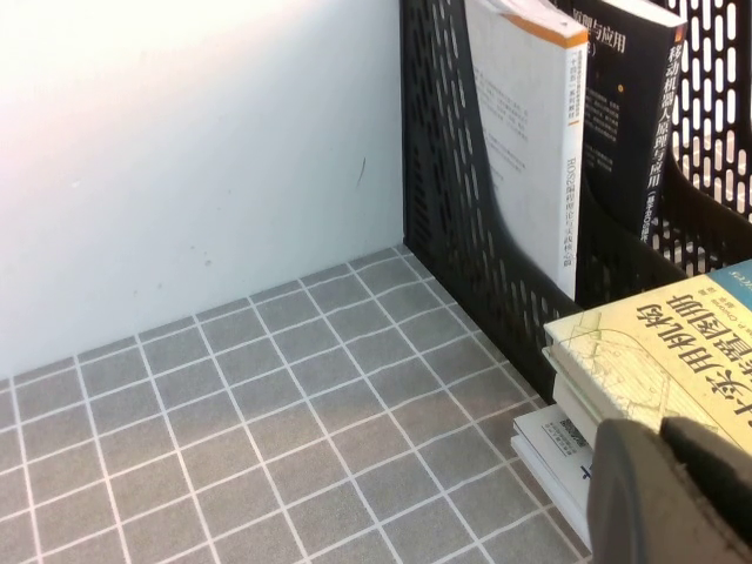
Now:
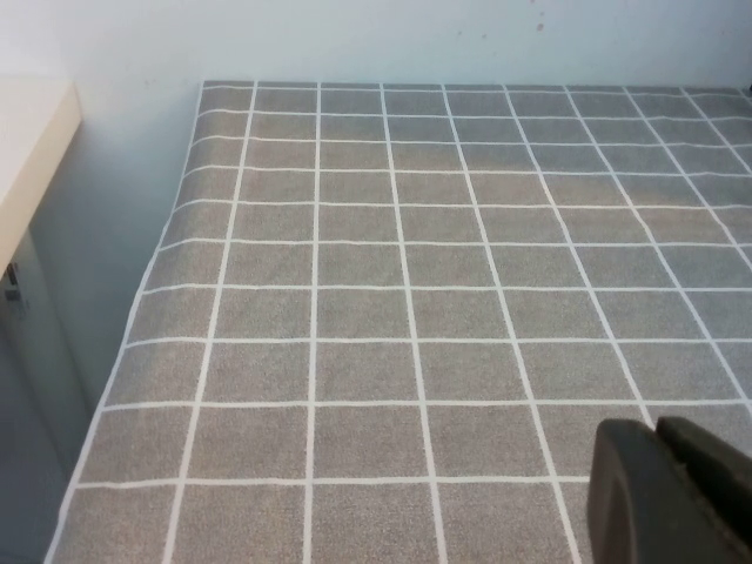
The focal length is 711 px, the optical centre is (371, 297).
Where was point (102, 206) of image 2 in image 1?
out of view
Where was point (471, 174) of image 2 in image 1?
[183, 451]
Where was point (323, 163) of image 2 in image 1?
[36, 496]
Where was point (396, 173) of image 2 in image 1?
[111, 480]
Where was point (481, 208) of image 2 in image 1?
[198, 494]
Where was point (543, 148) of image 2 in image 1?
[243, 388]
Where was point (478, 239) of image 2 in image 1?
[202, 538]
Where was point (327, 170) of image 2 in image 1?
[42, 504]
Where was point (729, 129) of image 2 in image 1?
[392, 304]
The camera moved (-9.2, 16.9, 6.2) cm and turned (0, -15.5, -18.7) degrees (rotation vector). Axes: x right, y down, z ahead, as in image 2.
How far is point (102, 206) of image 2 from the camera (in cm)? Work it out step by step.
Match in image 1: out of view, so can't triangulate
Depth ≈ 64.8 cm
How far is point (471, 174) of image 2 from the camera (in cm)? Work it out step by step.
Match in image 1: (183, 451)
Lens distortion: small
Corrected for the turn = (183, 451) rotated by (0, 15.5, 18.7) degrees = (339, 409)
Disparity in y = 409 − 174 = 235 px
Pixels from centre = 409 − 297 = 112 px
Depth = (focal length × move down − pixels from centre × move ahead) ÷ disparity = (711 × 16.9 − 112 × 6.2) ÷ 235 = (12015.9 − 694.4) ÷ 235 = 11321.5 ÷ 235 = 48.2 cm
